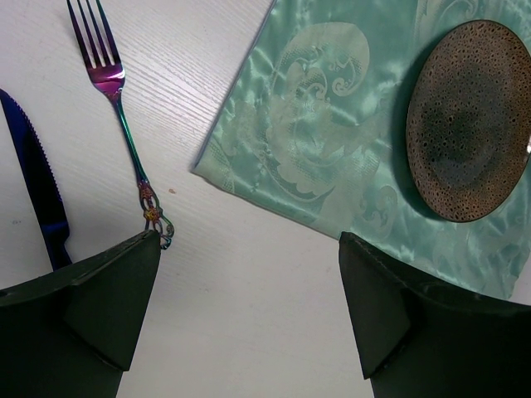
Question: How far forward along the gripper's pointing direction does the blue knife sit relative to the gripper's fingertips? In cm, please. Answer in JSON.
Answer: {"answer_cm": 8.3}

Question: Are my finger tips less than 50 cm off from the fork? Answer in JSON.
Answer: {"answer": true}

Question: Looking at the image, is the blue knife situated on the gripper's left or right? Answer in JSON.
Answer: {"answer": "left"}

